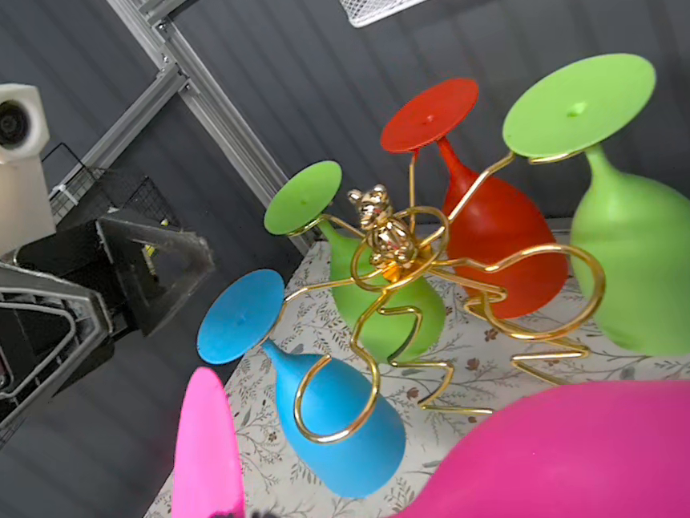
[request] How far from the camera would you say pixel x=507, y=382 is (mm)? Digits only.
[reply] 607
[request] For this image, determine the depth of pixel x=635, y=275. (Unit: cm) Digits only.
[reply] 35.8
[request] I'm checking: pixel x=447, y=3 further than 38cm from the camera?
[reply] yes
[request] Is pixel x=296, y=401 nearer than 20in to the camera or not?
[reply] yes
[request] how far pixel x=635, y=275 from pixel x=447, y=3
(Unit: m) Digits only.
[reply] 0.358
